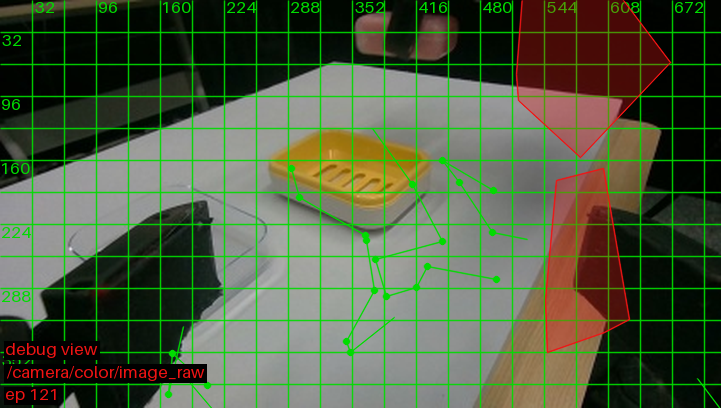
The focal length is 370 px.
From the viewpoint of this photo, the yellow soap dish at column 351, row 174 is 35.7 centimeters away.
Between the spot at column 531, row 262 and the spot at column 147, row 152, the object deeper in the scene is the spot at column 147, row 152.
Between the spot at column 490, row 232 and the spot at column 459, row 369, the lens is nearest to the spot at column 459, row 369.
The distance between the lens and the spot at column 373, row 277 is 25.6 centimeters.
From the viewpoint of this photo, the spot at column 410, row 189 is 29.7 centimeters away.
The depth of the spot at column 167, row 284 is 7.0 centimeters.
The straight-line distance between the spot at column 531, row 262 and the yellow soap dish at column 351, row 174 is 17.7 centimeters.
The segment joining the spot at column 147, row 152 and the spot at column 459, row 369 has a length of 43.1 centimeters.
